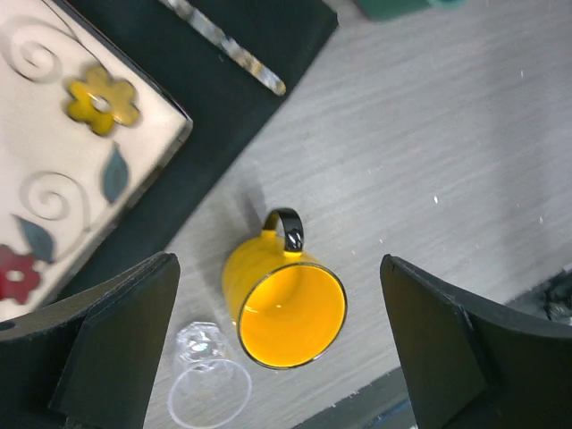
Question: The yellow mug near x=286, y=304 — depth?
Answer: Roughly 34 centimeters.

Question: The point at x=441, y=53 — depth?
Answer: Roughly 35 centimeters.

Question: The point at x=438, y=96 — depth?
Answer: Roughly 36 centimeters.

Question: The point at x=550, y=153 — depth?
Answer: Roughly 44 centimeters.

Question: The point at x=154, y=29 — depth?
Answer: Roughly 26 centimeters.

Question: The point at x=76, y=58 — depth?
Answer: Roughly 24 centimeters.

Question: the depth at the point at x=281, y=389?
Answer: It's about 38 centimeters away.

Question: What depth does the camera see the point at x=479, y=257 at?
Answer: About 44 centimeters from the camera.

